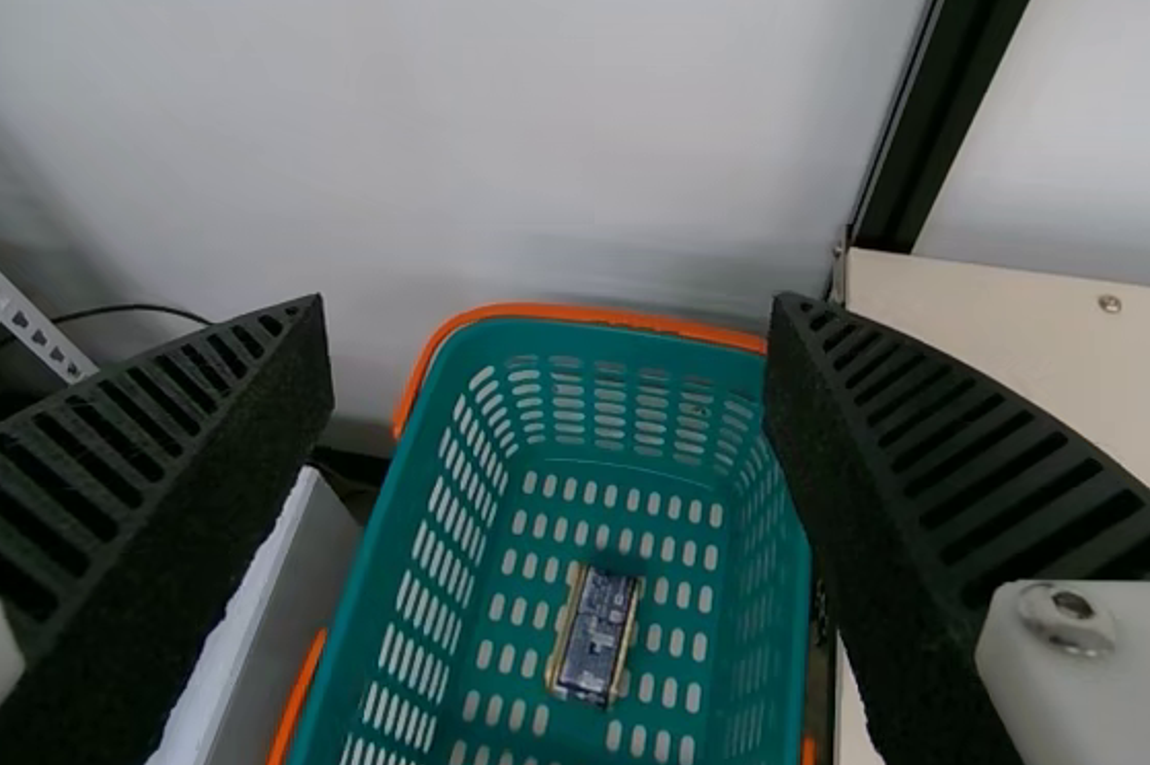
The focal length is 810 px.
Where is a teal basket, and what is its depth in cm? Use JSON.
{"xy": [564, 445], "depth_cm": 71.5}
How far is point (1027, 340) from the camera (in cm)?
52.6
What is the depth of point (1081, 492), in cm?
8.4
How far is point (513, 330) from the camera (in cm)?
61.7
